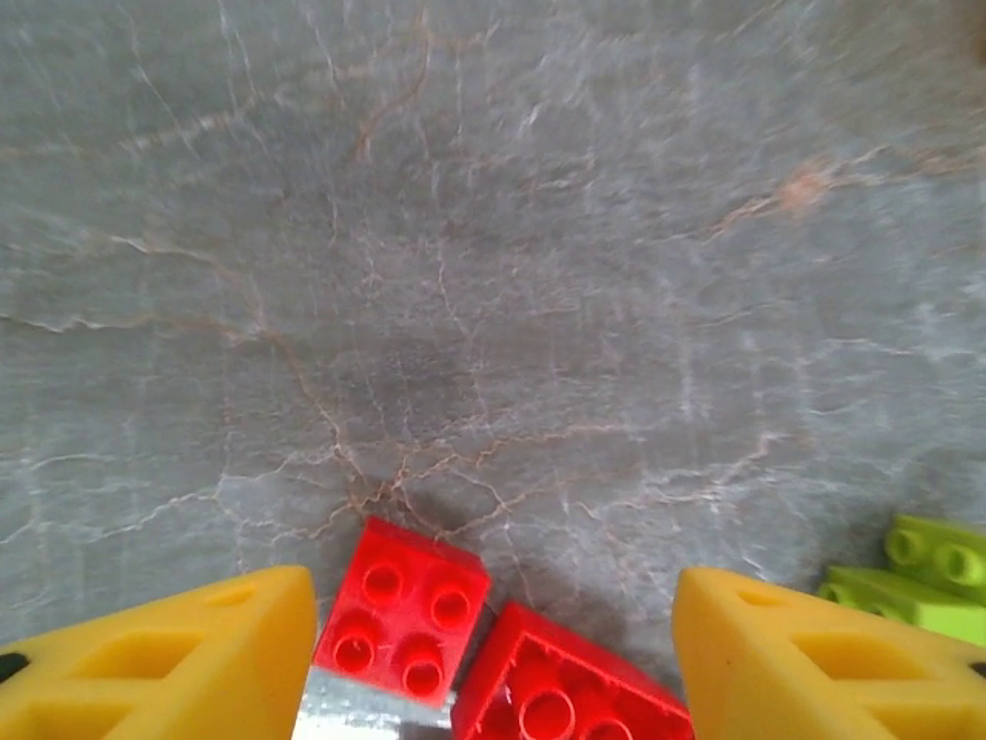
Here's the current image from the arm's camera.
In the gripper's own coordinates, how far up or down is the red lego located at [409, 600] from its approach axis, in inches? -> down 1.3 inches
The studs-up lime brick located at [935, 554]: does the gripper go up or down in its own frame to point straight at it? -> down
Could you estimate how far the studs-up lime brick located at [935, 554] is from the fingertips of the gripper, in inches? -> 5.2 inches
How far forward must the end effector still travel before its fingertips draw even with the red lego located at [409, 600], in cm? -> 3.0 centimeters
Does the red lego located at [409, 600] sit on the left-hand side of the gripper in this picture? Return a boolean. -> true
